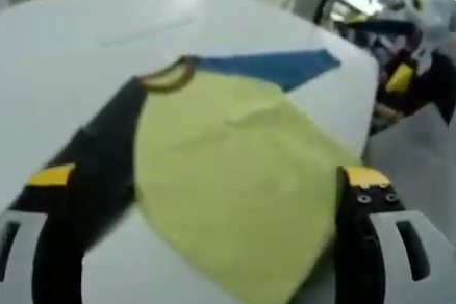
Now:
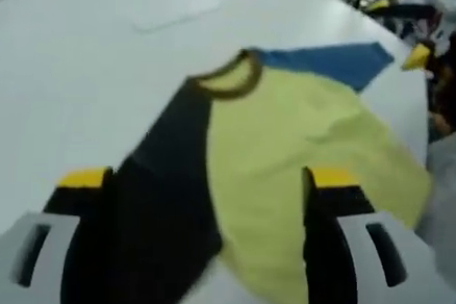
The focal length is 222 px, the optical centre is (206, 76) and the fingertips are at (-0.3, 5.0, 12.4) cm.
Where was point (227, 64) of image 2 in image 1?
[167, 67]
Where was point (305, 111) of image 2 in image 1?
[228, 103]
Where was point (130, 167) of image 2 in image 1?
[79, 136]
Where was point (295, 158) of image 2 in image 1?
[212, 137]
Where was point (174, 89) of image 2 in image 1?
[121, 84]
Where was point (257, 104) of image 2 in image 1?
[185, 97]
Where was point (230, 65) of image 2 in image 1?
[169, 67]
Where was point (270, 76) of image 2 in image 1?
[200, 76]
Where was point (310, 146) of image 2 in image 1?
[228, 129]
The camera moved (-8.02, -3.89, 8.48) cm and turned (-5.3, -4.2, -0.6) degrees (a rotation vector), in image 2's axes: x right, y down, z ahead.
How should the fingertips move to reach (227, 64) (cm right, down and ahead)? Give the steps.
In image 1: (167, 67)
Lens distortion: small
Corrected for the turn = (167, 67) rotated by (5.3, 4.2, 0.6) degrees = (184, 46)
Shift in x = 184 - 227 = -43 px
Pixels from centre = 184 - 206 = -22 px
Depth = (focal length · move right - pixels from centre · move ahead) / shift = (222 · (-8.02) - (-22) · 8.48) / (-43) = (-1780.44 - (-186.56)) / (-43) = -1593.88 / (-43) = 37.1 cm
Right of the camera = (x - centre x) · depth / focal length = (227 - 206) · 37.1 / 222 = 3.5 cm
Down from the camera = (y - centre y) · depth / focal length = (64 - 76) · 37.1 / 222 = -2.0 cm
Offset = (right, down, depth) - fingertips = (3.5, -2.0, 37.1) - (-0.3, 5.0, 12.4) = (3.8, -7.0, 24.7) cm
Between the fingers? no
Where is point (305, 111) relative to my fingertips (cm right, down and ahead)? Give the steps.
In image 1: (228, 103)
Lens distortion: too large to triangulate
Estimated depth ≈ 29.9 cm
Right of the camera ≈ 14.6 cm
Down from the camera ≈ 5.2 cm
Offset = (right, down, depth) - fingertips = (14.6, 5.2, 29.9) - (-0.3, 5.0, 12.4) = (14.9, 0.2, 17.5) cm
Between the fingers? no
